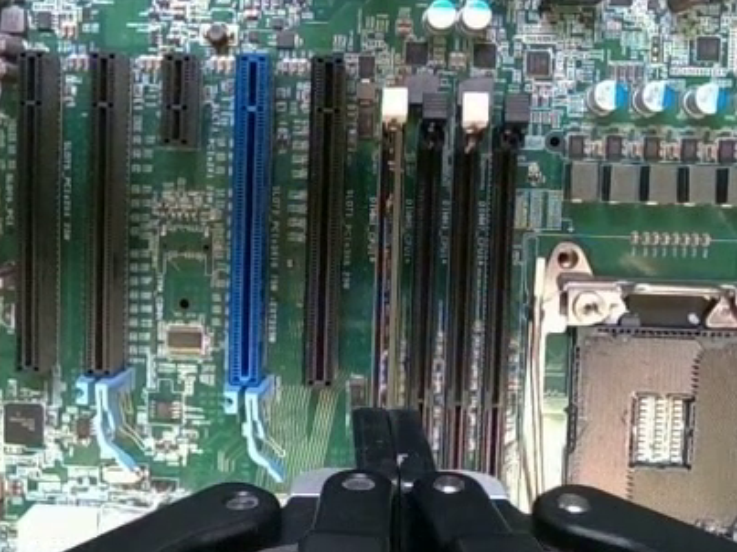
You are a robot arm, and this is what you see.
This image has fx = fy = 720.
(1) What's the distance to pixel <598, 384> from the camera position?
Solution: 206 millimetres.
(2) What's the 3D distance pixel <13, 50> to the empty processor socket at <670, 417>?
Solution: 210 millimetres.
(3) If I'm looking through this camera, how far away is the empty processor socket at <670, 417>?
Solution: 207 millimetres.
(4) Which one is more in the foreground, pixel <119, 125> or pixel <576, 498>?
Solution: Pixel <576, 498>.
